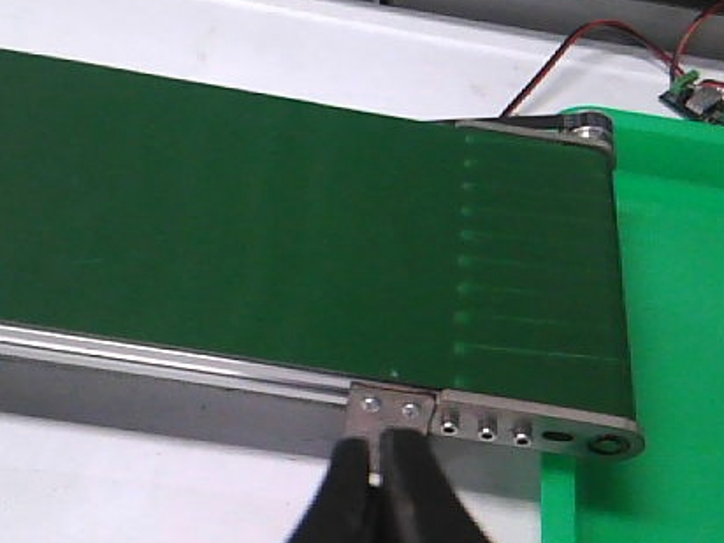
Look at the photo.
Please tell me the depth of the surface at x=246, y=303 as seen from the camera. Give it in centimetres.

33.8 centimetres

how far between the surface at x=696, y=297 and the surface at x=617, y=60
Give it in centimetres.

19.6 centimetres

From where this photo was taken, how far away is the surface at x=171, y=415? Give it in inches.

14.6 inches

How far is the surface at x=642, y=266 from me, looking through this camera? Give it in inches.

18.1 inches

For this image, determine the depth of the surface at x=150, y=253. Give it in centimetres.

34.7 centimetres

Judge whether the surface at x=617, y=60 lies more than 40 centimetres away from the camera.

yep

